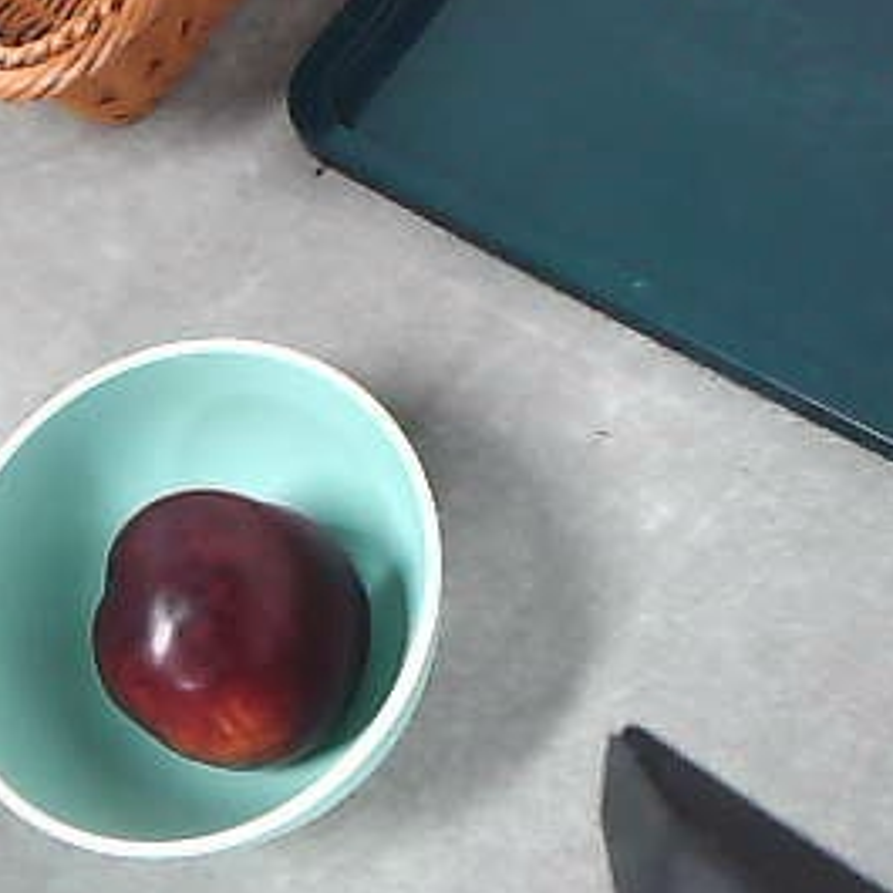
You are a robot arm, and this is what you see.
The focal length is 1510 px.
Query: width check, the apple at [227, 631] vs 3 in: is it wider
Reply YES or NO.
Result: NO.
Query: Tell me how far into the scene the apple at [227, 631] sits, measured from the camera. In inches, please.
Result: About 12.8 in.
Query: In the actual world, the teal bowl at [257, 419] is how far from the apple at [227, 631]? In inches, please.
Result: About 2.5 in.
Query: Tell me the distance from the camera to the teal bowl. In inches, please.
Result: About 14.5 in.
